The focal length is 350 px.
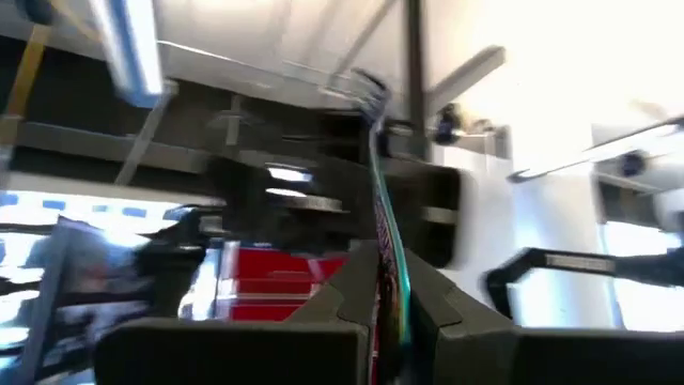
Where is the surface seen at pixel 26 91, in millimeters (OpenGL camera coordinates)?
(-2268, 740, -2434)

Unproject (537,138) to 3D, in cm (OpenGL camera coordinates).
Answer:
(155.7, 46.4, -278.9)

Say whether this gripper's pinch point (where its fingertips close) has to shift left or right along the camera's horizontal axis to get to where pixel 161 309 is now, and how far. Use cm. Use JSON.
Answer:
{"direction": "left", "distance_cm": 25.6}

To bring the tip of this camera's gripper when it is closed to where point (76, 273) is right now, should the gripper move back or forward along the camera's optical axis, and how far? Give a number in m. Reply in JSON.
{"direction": "forward", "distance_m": 0.667}

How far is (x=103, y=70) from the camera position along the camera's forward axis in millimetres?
2659

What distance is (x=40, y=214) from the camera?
2.376 meters

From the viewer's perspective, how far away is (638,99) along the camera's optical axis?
246.2 centimetres

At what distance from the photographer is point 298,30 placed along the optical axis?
249.5 centimetres

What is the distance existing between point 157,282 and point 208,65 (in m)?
2.737

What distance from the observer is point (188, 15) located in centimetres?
236.0

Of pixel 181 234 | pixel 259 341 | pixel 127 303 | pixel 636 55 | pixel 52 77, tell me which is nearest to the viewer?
pixel 259 341

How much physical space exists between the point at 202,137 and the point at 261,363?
3133mm

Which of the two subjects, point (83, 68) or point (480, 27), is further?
point (83, 68)

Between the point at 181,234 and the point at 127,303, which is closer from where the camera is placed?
the point at 181,234

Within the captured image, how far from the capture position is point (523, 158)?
287.5 centimetres

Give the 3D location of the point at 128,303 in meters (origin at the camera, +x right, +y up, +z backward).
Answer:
(-0.603, -0.299, -0.953)

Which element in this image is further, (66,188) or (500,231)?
(500,231)

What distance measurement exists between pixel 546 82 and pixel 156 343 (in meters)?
2.970

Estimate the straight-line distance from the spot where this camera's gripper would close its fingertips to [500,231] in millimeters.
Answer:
3167

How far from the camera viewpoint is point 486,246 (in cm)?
295.1

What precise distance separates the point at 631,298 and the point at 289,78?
10.459 feet

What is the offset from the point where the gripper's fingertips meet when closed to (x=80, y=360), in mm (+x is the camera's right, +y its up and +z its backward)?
(-625, -365, -685)

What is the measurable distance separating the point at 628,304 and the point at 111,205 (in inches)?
154.74

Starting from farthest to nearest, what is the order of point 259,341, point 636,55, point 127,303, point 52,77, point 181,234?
point 52,77
point 636,55
point 127,303
point 181,234
point 259,341

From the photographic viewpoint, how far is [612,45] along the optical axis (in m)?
2.112

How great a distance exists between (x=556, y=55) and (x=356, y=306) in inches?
108.43

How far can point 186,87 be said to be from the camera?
9.542 feet
